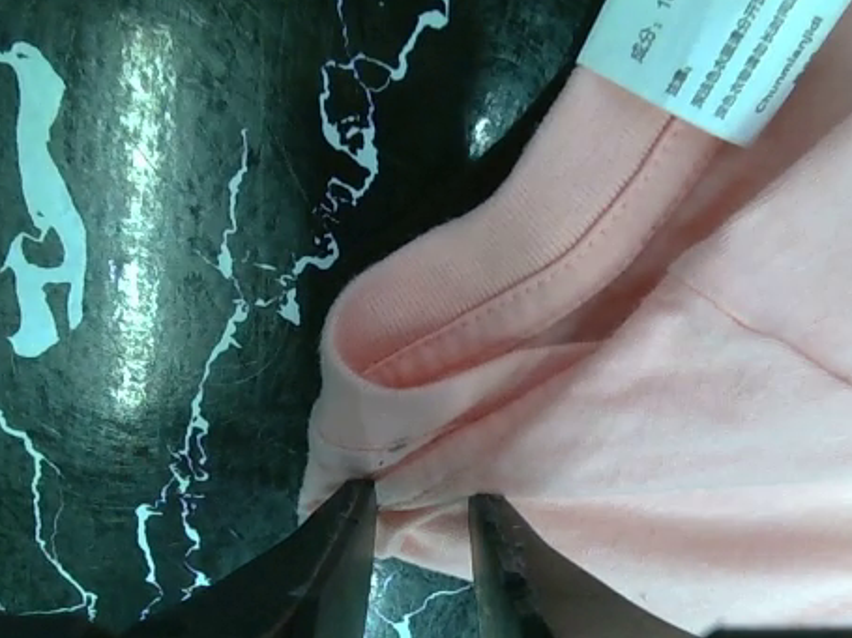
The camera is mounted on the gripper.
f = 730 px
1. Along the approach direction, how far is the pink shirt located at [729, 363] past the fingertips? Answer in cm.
1.0 centimetres
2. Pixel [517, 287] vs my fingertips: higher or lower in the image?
higher
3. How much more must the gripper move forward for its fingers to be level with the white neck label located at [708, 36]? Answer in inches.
1.1 inches
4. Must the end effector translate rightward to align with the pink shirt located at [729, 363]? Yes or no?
yes
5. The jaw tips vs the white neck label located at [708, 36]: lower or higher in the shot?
lower
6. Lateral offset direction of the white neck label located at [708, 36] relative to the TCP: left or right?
right
